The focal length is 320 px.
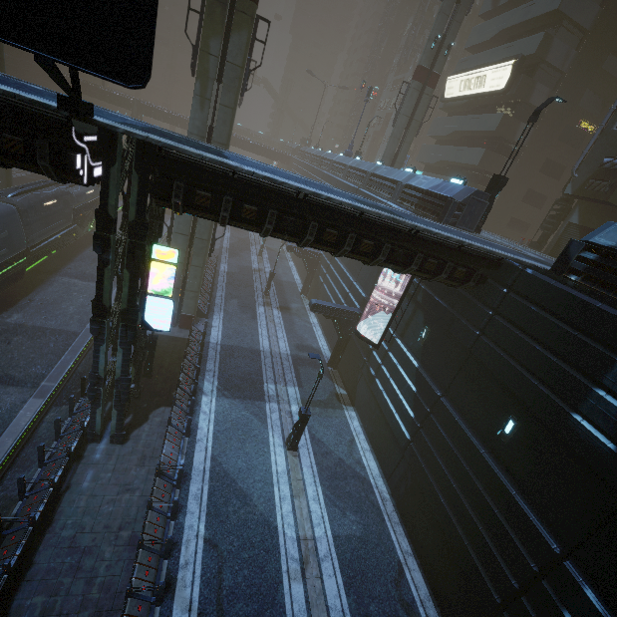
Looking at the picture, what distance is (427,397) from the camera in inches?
562

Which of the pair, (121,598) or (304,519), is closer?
(121,598)

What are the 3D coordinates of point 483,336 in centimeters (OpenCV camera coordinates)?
(669, 106, 1217)

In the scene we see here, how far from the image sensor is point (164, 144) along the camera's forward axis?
7.48m

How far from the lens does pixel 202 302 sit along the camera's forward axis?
81.5 ft

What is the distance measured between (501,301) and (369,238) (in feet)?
18.1

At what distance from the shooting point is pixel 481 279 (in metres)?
12.3

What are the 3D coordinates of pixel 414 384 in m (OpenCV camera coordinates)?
(5.15, 3.69, 15.54)

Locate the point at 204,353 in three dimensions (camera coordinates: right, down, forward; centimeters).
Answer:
(-664, 287, 2041)

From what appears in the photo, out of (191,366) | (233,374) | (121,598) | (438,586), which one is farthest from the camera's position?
(233,374)

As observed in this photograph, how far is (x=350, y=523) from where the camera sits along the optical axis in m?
13.6

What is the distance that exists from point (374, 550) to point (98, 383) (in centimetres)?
1269

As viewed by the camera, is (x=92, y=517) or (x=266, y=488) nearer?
(x=92, y=517)

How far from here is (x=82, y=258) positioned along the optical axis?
92.1 ft

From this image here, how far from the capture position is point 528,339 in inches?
413

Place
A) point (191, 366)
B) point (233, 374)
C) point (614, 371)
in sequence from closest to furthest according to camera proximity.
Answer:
point (614, 371), point (191, 366), point (233, 374)

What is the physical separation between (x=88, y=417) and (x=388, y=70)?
7375 cm

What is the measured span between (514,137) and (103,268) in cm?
3561

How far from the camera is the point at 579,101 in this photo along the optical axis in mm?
29540

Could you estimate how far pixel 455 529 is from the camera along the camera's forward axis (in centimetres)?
1163

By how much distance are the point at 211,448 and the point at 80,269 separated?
2098 cm

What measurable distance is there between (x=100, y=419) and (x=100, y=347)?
3.47 meters
